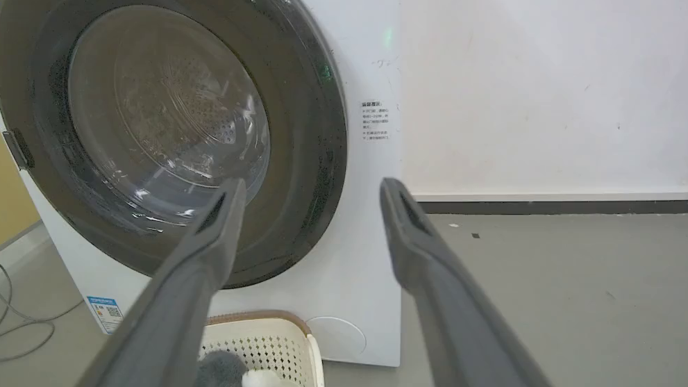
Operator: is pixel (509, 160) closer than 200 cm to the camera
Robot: Yes.
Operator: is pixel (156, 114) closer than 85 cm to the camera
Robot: Yes.
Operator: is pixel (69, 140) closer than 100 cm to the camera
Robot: Yes.
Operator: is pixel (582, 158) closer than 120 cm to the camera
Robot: Yes.
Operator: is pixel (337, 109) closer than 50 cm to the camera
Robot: Yes.
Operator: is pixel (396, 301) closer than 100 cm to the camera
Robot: Yes.
